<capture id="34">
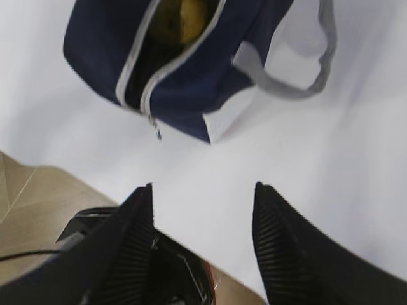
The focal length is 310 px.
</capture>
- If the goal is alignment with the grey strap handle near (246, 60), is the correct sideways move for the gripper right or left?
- Right
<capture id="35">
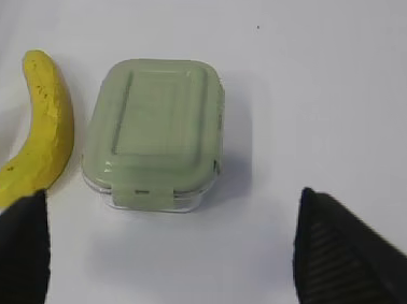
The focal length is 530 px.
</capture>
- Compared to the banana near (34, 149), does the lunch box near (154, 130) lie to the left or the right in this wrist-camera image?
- Right
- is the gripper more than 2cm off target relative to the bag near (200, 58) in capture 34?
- Yes
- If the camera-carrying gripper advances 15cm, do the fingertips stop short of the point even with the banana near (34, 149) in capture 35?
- Yes
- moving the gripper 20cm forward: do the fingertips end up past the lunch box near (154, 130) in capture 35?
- No
